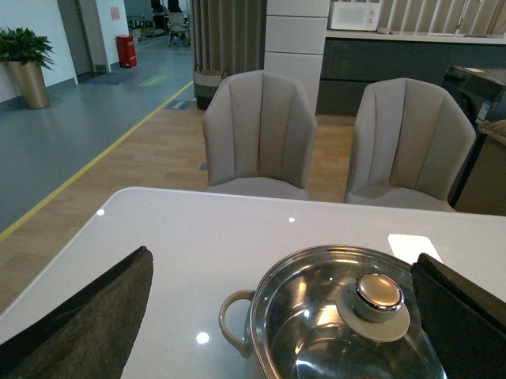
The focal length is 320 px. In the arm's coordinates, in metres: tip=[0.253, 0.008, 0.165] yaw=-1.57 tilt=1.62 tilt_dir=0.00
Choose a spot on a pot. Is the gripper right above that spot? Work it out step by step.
Pot: at (297, 335)
Going straight down, the gripper lands: below the image
Offset right in the image ≈ 0.059 m
Offset up in the image ≈ 0.193 m
Image right, in the arm's axes = (cos(yaw), sin(yaw)) = (cos(-1.57), sin(-1.57)) = (0.001, -1.000)
Image up, in the arm's axes = (-sin(yaw), cos(yaw)) = (1.000, 0.001)
Move = offset right · image right + offset up · image up = 0.059 · (0.001, -1.000) + 0.193 · (1.000, 0.001) = (0.193, -0.059) m
Goal = tip + move = (0.253, 0.008) + (0.193, -0.059) = (0.446, -0.051) m
Distance to move = √(0.193² + (-0.059)²) = 0.202 m
Lined up (within 0.02 m)? 0.202 ≥ 0.02, so no
